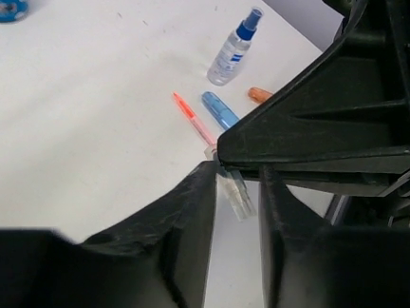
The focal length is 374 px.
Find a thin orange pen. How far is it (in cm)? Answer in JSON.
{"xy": [192, 116], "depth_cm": 48.5}
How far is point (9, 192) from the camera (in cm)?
33.8
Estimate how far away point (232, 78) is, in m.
0.57
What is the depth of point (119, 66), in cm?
47.5
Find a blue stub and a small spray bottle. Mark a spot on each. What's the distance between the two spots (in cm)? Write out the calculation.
Blue stub: at (220, 109), depth ~ 50.3 cm
Small spray bottle: at (235, 52), depth ~ 49.3 cm
Difference in the image plane ~ 7.8 cm
Depth difference = 50.3 - 49.3 = 1.0 cm
Straight-line distance = sqrt(difference in the image plane**2 + depth difference**2) = sqrt(7.8**2 + 1.0**2) = 7.9 cm
